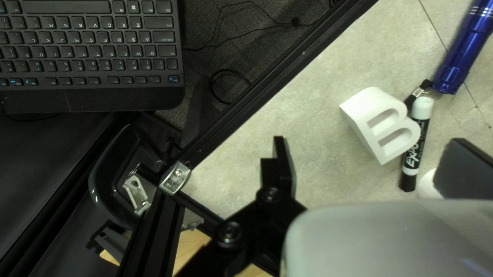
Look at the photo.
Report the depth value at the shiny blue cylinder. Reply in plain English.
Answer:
The shiny blue cylinder sits about 243 millimetres away.
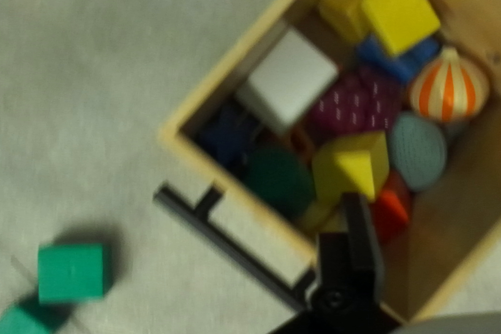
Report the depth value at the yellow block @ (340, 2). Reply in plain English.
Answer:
The yellow block @ (340, 2) sits about 329 millimetres away.
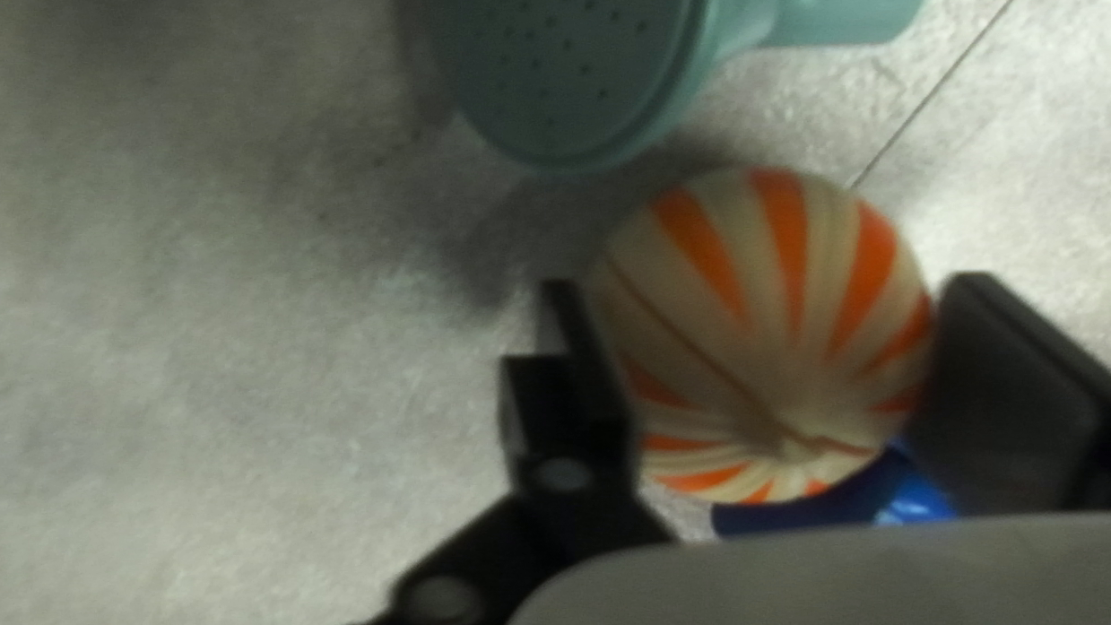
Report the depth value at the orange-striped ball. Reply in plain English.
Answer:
The orange-striped ball sits about 125 millimetres away.
